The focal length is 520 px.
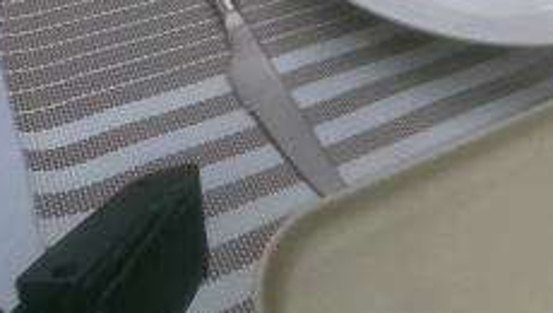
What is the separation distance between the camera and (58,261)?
69 millimetres

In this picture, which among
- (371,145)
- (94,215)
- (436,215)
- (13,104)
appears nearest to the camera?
(94,215)

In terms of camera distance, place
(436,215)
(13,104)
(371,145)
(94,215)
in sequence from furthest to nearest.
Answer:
(13,104) → (371,145) → (436,215) → (94,215)

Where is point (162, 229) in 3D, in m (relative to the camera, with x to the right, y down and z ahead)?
(-0.016, 0.011, 0.080)

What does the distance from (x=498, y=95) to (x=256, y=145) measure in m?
0.111

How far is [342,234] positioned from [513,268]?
62mm

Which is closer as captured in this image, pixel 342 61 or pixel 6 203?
pixel 6 203

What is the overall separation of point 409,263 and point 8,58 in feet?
0.633

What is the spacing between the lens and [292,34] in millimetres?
252

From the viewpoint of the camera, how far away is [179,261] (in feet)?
0.275

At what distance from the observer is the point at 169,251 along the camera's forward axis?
8.1 centimetres

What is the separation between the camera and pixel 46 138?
8.68 inches

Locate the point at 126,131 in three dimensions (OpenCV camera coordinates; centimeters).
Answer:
(-5.9, -1.0, 22.1)

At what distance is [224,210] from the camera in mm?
196

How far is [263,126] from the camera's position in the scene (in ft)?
0.715

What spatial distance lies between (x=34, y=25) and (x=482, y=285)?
0.228 m

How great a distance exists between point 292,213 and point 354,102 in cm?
6.0

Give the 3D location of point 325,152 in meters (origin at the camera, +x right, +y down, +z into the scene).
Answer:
(0.020, -0.001, 0.209)

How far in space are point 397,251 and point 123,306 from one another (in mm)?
126

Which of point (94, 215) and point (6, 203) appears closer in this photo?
point (94, 215)

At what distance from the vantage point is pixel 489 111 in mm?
218

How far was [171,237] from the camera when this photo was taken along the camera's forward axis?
3.24 inches

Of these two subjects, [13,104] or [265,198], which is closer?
[265,198]
